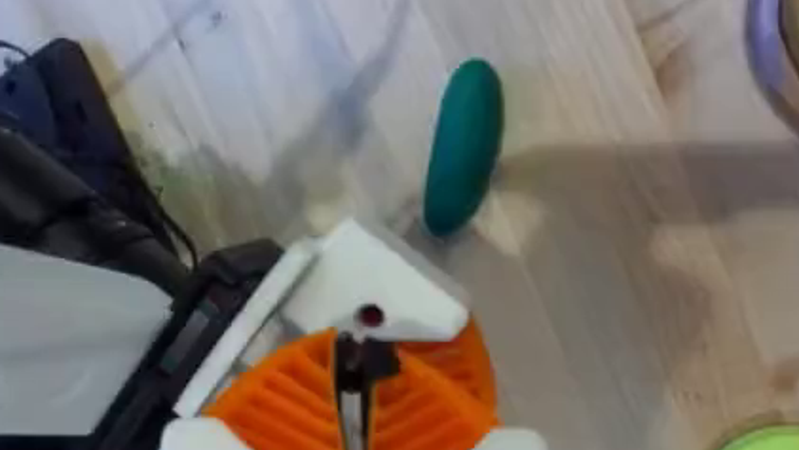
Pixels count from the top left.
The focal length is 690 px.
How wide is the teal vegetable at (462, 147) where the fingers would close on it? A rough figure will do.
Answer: Approximately 4cm.
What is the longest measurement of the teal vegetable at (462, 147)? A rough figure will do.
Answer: Approximately 9cm.
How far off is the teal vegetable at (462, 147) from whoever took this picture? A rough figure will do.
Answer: 35cm or so.
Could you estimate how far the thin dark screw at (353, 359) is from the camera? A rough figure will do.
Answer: About 18cm from the camera.
